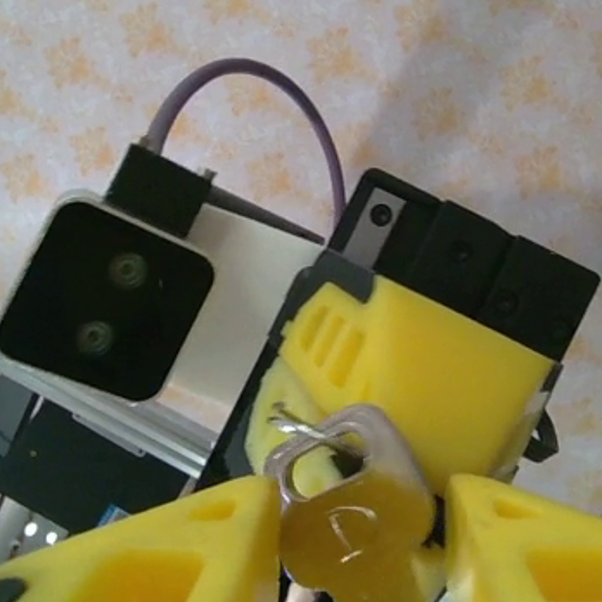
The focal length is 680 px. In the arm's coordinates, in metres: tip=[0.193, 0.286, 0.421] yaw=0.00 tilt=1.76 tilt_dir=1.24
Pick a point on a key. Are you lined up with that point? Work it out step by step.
Key: pixel (350, 538)
Going straight down, the gripper lands at: (365, 506)
Gap right in the image ≈ -0.005 m
Gap up in the image ≈ 0.000 m
Image right, in the arm's axes = (cos(yaw), sin(yaw)) = (cos(0.00), sin(0.00)) = (1.000, 0.000)
Image up, in the arm's axes = (-sin(yaw), cos(yaw)) = (0.000, 1.000)
Move = gap right × image right + gap up × image up = -0.005 × (1.000, 0.000) + 0.000 × (0.000, 1.000) = (-0.005, 0.000) m
Goal = tip + move = (0.193, 0.286) + (-0.005, 0.000) = (0.188, 0.286) m
Distance to move = √((-0.005)² + 0.000²) = 0.005 m
Lined up (within 0.02 m)? 0.005 < 0.02, so yes
